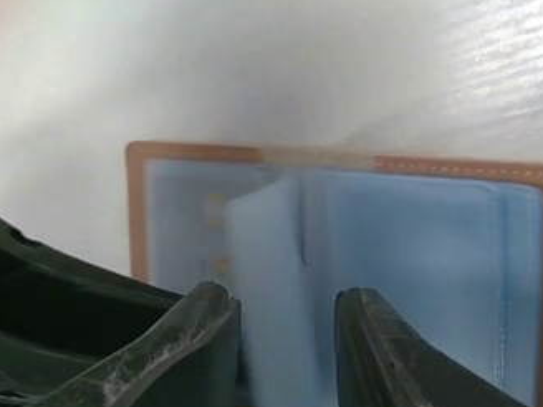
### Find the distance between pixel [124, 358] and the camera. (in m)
Roughly 0.101 m from the viewpoint.

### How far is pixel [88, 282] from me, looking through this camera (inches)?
Roughly 7.5 in.

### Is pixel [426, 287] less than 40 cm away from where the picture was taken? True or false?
True.

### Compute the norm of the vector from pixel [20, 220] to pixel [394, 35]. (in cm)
Roughly 19.2 cm.

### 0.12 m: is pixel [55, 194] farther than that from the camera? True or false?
True.

